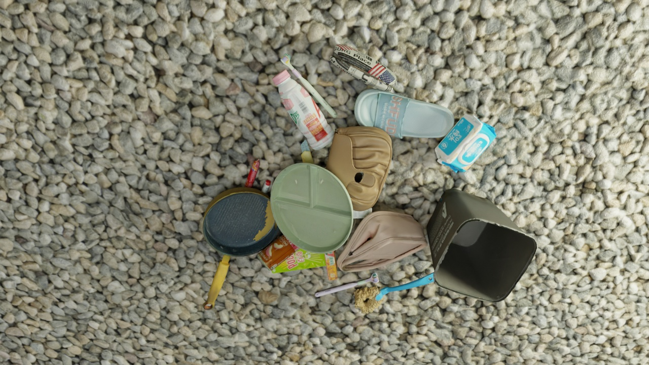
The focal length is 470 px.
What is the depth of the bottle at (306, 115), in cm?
109.2
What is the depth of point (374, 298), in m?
1.284
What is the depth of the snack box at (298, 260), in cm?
127.7
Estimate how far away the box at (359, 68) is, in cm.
104.8
